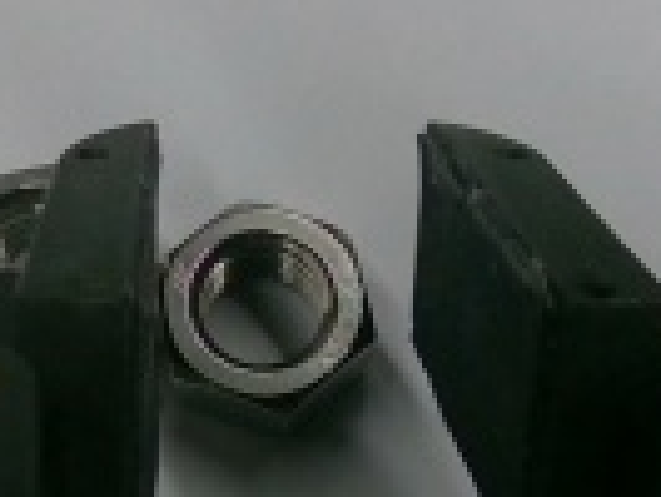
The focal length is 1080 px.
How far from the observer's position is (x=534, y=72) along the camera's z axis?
13.9 cm

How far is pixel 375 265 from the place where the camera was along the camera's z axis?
0.115m

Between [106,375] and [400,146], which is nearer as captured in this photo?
[106,375]

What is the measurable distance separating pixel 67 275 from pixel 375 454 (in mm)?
52

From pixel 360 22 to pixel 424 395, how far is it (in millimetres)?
50

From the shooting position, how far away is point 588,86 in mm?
138

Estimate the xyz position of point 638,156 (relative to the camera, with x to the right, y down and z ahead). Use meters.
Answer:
(0.037, -0.011, 0.135)

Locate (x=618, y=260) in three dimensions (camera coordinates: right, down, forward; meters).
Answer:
(0.020, 0.001, 0.078)

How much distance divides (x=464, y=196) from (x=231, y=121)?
51 mm

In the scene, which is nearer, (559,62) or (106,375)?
(106,375)

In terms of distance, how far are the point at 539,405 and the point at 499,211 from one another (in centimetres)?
1.6

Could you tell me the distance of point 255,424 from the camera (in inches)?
4.49

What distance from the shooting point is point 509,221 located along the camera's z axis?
0.274ft

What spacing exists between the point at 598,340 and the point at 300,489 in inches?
2.01

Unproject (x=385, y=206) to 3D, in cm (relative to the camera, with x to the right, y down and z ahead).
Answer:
(0.6, -0.5, 13.0)

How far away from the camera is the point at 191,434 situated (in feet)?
0.362

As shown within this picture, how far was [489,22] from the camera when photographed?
0.465ft

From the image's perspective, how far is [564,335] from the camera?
7.4 cm

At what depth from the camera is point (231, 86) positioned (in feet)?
0.445

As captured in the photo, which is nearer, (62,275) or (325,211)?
(62,275)

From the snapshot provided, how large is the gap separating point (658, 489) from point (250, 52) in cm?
8.2
